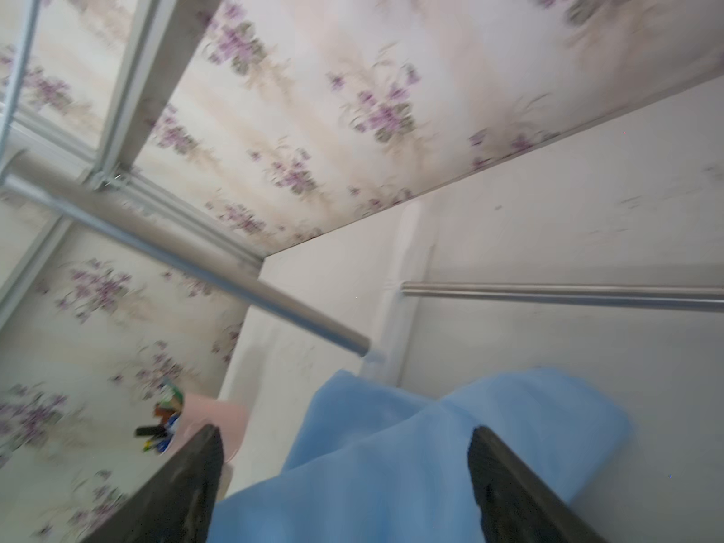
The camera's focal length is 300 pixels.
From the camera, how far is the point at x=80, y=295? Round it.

approx. 0.56 m

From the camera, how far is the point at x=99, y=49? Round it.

approx. 0.42 m

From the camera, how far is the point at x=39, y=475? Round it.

approx. 0.48 m

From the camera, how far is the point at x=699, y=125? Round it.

approx. 0.28 m

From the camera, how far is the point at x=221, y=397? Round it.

approx. 0.64 m

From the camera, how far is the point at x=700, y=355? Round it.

approx. 0.22 m

